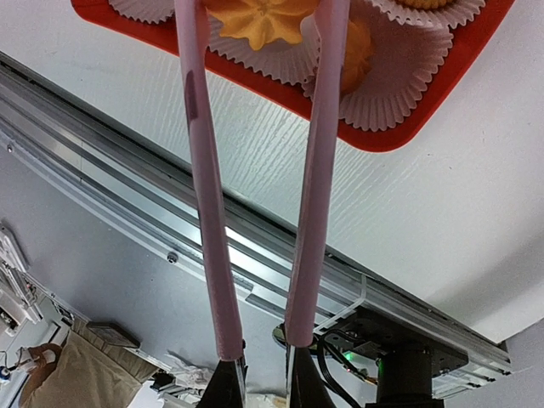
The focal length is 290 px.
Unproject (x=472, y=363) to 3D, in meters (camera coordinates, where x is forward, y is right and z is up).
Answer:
(0.288, 0.281, -0.216)

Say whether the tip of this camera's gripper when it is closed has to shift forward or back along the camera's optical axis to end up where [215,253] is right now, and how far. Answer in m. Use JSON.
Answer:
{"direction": "back", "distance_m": 0.019}

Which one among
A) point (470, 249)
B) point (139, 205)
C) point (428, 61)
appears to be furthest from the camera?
point (139, 205)

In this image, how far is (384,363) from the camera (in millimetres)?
264

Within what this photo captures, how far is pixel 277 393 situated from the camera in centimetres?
48.4

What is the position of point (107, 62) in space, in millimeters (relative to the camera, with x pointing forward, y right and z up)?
(182, -120, 108)

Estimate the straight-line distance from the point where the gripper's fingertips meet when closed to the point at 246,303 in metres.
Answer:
0.215

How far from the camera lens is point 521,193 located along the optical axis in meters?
0.159

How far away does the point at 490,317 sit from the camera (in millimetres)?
246

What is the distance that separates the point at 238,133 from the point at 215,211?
0.130 meters

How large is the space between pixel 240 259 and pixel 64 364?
2.627 ft

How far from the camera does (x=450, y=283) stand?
23.0 centimetres

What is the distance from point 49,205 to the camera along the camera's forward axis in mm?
296

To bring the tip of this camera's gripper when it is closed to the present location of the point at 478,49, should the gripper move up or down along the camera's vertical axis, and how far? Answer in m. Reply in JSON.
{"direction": "up", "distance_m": 0.110}

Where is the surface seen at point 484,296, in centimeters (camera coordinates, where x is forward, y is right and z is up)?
(22.9, 22.1, -9.3)

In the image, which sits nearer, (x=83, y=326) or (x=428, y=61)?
(x=428, y=61)

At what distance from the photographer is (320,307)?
0.275 metres

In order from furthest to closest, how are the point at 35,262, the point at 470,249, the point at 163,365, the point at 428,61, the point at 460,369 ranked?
the point at 163,365 → the point at 35,262 → the point at 460,369 → the point at 470,249 → the point at 428,61

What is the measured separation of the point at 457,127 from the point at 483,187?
0.053 m

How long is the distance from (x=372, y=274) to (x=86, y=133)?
29.2 cm

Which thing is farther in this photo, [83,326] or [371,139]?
[83,326]

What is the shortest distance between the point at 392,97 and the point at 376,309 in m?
0.202

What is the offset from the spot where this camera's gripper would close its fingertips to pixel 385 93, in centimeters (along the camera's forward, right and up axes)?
(4.5, 6.4, 11.0)

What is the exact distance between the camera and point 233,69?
0.411 feet

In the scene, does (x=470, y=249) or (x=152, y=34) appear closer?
(x=152, y=34)

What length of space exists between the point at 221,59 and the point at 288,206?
12.6 cm

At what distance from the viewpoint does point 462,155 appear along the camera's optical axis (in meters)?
0.160
